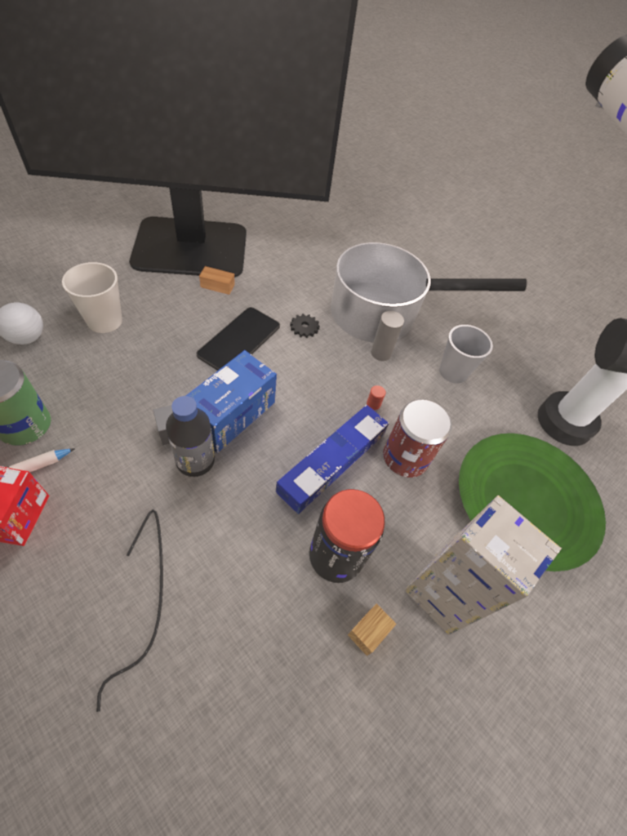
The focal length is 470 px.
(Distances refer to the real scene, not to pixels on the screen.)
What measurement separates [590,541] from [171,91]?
92.2 centimetres

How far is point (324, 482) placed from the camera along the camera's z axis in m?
0.66

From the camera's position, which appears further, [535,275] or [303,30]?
[535,275]

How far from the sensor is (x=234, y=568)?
61.7 cm

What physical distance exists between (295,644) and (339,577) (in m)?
0.10

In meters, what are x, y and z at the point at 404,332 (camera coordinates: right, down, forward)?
(0.171, -0.160, 0.879)

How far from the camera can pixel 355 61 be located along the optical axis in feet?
5.23

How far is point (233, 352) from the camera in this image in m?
0.81

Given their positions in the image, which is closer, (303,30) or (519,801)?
(519,801)

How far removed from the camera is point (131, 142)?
78.6 cm

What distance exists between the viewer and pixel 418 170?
4.063 ft

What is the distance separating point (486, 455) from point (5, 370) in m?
0.70

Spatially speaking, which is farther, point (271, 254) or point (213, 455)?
point (271, 254)

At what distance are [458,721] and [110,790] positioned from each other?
0.38 m

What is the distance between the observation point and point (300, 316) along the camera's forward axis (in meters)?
0.88

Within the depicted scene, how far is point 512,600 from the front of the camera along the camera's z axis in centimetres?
45.0

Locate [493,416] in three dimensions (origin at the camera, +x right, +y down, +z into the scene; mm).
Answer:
(309, -2, 806)
